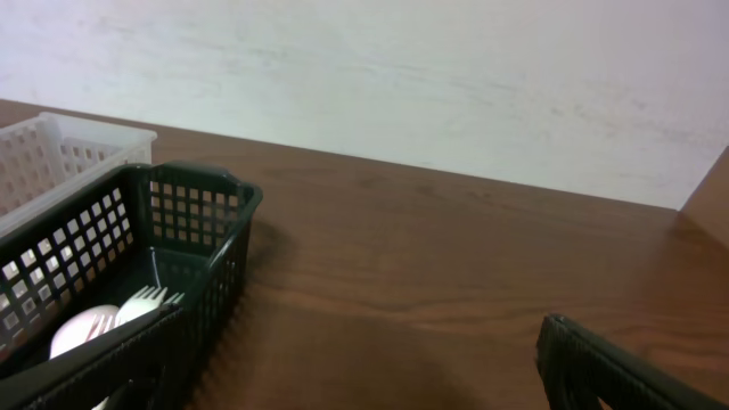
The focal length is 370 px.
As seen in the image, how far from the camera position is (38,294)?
24.3cm

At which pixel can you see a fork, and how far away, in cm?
[142,301], 28.7 cm

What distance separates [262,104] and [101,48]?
0.793 feet

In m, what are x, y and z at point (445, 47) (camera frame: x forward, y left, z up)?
(0.517, -0.119, 0.219)

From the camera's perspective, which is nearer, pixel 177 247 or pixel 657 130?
pixel 177 247

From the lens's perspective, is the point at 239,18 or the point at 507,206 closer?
the point at 239,18

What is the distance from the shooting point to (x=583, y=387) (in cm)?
7.8

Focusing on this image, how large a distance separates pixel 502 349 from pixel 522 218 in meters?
0.26

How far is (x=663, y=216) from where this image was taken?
61.1 centimetres

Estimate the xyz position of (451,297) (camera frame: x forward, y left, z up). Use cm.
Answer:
(36.4, -8.9, -9.3)

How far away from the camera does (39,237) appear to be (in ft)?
0.78

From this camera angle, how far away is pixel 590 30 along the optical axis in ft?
1.65

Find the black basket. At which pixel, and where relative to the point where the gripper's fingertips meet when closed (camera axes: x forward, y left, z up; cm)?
(195, 229), offset (24.5, 15.3, 1.1)

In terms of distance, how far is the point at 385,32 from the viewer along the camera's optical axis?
508 millimetres

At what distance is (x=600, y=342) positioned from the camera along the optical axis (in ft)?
0.24

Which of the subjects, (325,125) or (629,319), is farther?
(325,125)

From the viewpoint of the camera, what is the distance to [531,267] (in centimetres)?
43.0

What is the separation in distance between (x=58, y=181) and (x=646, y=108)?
774 mm

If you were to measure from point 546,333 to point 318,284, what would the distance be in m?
0.28
